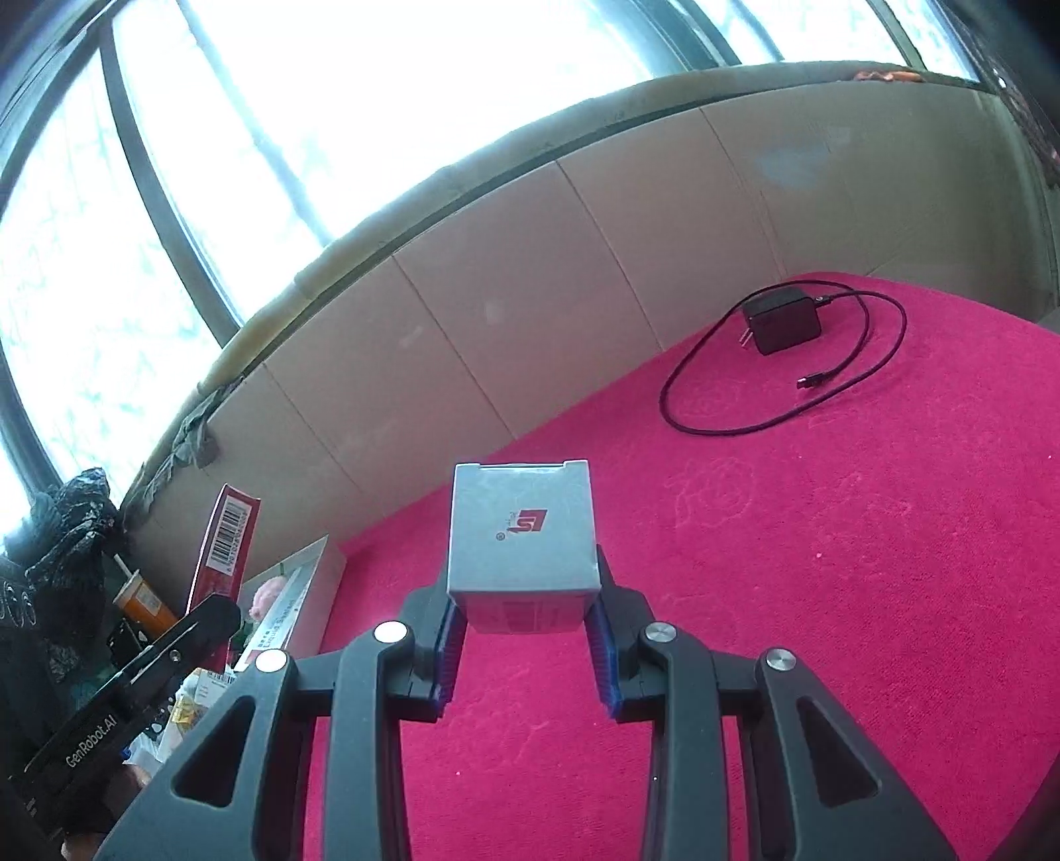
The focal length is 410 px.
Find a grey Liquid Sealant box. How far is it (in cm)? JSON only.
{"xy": [524, 572], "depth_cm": 8.1}
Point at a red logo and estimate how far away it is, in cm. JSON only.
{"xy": [531, 518], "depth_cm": 8.8}
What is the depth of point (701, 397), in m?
0.330
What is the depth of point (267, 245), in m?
0.515
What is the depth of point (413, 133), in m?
0.486
